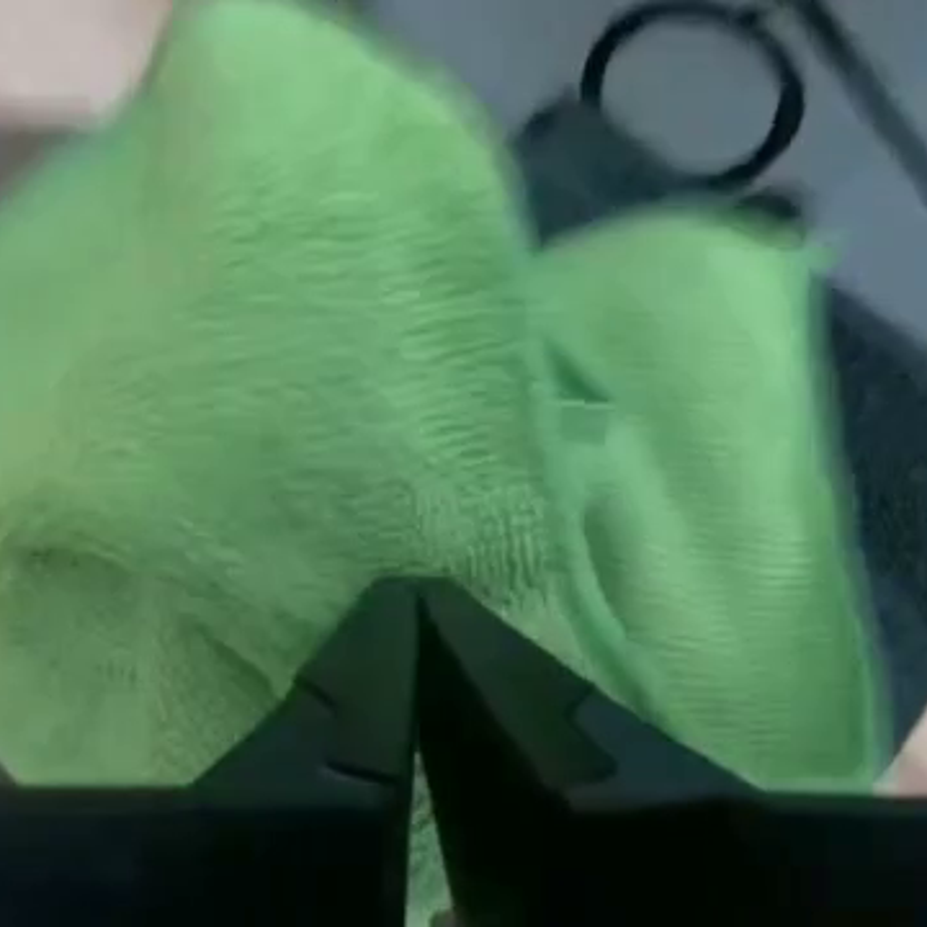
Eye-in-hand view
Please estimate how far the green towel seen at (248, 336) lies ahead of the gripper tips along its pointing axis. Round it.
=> 1 cm.
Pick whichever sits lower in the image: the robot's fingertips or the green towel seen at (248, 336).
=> The robot's fingertips.
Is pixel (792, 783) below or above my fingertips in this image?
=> Below.
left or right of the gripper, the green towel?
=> Left.
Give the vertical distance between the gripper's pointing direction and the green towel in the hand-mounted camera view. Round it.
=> Up 3 cm.
